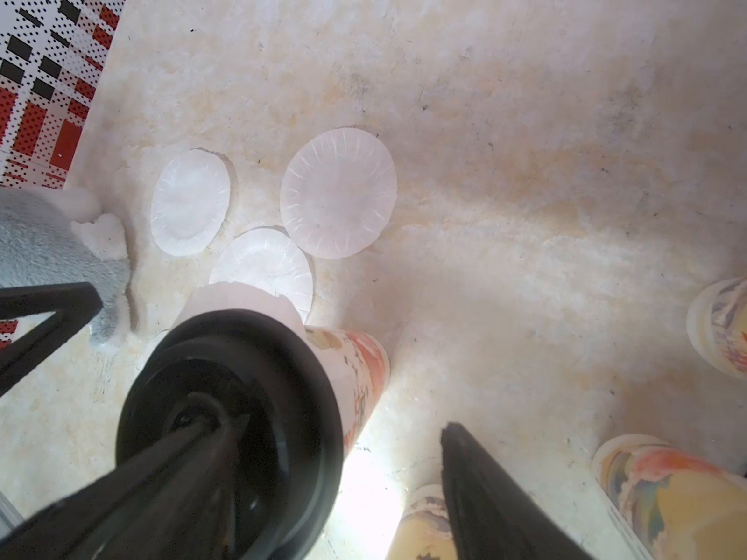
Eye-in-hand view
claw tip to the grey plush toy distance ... 14 in
